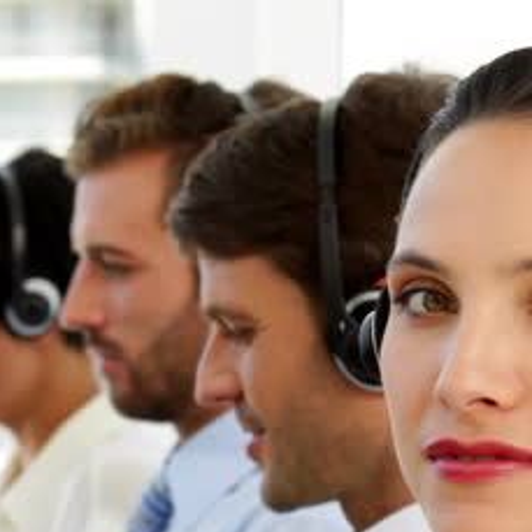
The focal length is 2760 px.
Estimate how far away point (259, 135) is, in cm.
191.3
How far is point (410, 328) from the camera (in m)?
1.490
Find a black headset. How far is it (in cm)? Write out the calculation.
Location: (361, 307)
Edge pixels: (321, 105), (363, 389)
Span in the image = √((363 - 321)² + (389 - 105)²) = 287 px
True span ≈ 19.2 cm
Depth = focal length · true span / span in the image = 2760 · 19.2 / 287 = 184.6 cm
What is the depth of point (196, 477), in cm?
223.9
